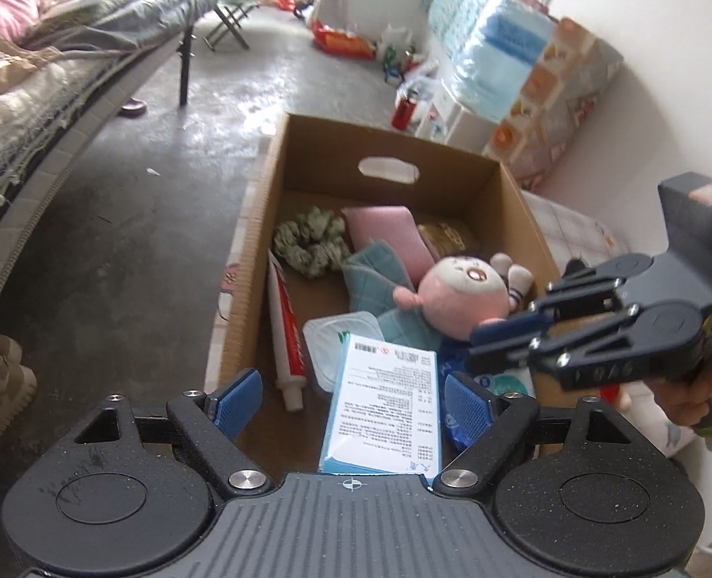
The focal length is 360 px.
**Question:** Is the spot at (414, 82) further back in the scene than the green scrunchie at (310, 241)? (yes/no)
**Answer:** Yes

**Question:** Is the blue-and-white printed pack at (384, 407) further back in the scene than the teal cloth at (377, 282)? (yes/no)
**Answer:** No

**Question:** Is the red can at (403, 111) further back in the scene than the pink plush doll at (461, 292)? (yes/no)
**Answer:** Yes

